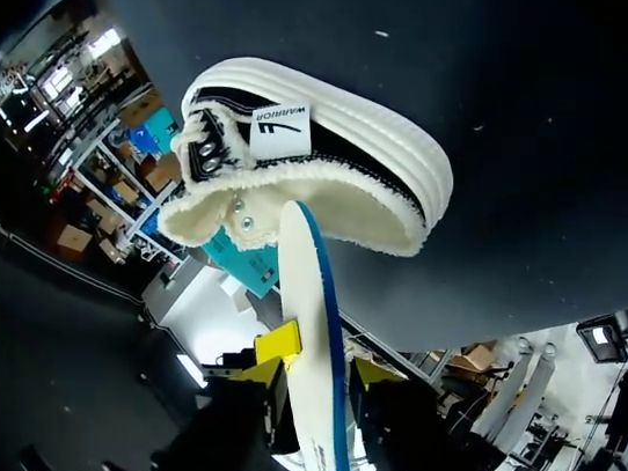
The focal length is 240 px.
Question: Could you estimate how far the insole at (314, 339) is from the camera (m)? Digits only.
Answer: 0.11

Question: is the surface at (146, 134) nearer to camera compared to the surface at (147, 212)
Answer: Yes

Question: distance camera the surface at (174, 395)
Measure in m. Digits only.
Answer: 2.78

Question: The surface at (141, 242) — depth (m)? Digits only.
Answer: 2.74

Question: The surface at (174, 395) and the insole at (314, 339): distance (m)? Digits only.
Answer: 4.26

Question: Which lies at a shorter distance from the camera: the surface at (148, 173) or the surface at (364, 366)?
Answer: surface at (364, 366)

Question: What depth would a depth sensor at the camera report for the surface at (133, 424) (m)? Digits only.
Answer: 1.69

